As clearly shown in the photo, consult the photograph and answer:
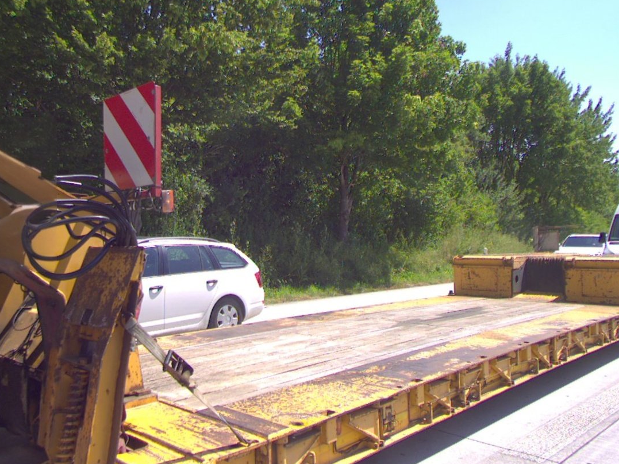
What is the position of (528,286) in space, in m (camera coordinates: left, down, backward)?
(-3.52, 0.86, -10.07)

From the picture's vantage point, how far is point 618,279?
892cm

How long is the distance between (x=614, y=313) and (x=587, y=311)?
0.32 meters

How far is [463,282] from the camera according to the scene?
10.3 metres

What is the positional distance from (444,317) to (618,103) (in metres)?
41.0

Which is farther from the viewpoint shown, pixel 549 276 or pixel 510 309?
pixel 549 276

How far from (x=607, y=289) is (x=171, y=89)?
8.36 m

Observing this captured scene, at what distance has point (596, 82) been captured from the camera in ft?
142

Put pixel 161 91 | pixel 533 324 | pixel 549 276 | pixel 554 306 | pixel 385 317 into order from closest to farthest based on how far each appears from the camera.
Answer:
1. pixel 161 91
2. pixel 533 324
3. pixel 385 317
4. pixel 554 306
5. pixel 549 276

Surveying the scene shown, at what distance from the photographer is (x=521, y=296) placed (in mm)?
9577

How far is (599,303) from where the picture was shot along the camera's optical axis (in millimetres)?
8678

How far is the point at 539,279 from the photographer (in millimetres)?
10076

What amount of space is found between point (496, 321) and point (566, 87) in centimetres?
3476

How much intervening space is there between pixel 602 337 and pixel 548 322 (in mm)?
1069

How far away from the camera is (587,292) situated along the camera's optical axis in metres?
9.21

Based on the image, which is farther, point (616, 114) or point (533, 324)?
point (616, 114)

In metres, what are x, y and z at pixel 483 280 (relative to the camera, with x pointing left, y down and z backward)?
(-2.83, 0.78, -10.12)

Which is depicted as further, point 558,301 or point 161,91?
point 558,301

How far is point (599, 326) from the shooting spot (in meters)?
7.03

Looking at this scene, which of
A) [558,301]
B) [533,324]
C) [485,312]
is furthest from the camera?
[558,301]

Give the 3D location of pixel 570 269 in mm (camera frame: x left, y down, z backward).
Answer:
(-3823, 544, -9288)

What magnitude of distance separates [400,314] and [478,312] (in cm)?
101

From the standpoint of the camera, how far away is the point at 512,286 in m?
9.85
